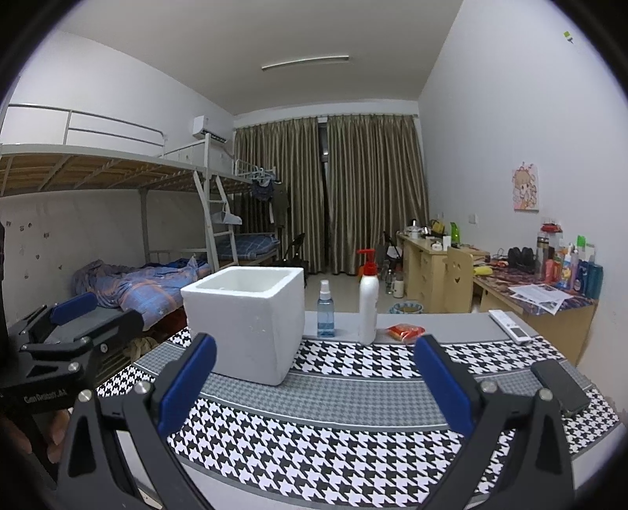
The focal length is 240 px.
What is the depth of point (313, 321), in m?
0.614
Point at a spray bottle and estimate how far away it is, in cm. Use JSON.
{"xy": [325, 314], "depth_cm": 52.2}
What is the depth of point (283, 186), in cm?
381.5
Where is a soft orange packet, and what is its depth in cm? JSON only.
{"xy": [406, 330], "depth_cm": 48.5}
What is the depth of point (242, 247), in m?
3.485
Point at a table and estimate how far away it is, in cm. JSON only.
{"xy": [353, 455], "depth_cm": 21.9}
